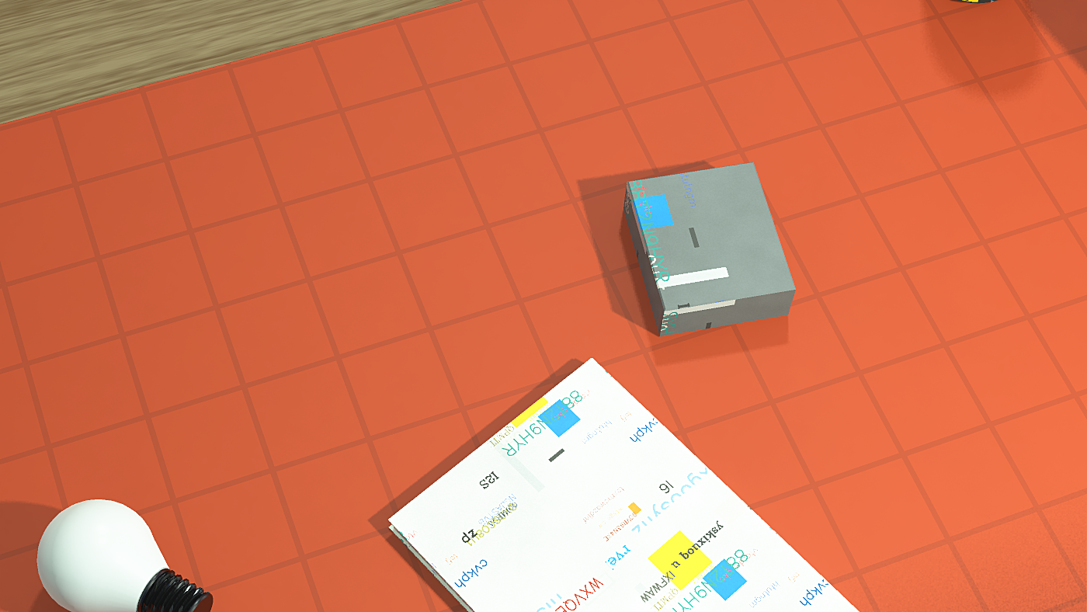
Question: Let me check the distance from the box located at (x=707, y=248) to the bulb located at (x=111, y=564).
Answer: 348 mm

Question: Can you tell if the box located at (x=707, y=248) is more than 2000 mm away from the camera? Write 1 for yes and 0 for no.
Answer: 0

Question: What's the camera depth reading for the bulb located at (x=111, y=564)?
Answer: 850 mm

